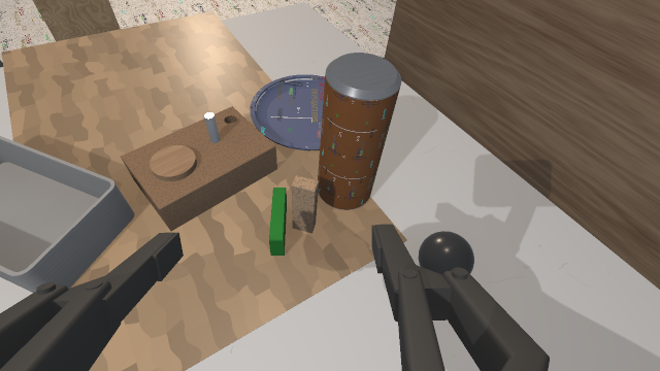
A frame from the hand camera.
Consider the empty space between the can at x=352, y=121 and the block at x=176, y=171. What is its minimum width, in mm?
44
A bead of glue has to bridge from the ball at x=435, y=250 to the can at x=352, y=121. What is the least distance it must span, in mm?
65
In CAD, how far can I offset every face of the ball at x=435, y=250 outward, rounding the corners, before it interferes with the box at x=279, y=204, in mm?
109
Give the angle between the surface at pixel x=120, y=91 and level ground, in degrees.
0
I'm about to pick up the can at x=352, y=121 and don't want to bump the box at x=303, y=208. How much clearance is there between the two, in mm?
22
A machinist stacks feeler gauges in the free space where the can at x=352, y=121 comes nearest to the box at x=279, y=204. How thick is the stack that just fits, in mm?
31
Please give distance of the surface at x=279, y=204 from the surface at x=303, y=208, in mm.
24
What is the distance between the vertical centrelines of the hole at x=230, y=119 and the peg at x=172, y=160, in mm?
73
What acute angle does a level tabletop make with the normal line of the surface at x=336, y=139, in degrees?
0
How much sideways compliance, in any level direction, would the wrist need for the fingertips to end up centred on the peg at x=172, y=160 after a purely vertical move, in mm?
165
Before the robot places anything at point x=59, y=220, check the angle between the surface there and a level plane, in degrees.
0
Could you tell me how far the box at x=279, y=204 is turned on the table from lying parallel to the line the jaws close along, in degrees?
89
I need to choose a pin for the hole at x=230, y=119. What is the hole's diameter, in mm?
12
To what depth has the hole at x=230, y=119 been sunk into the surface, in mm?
9
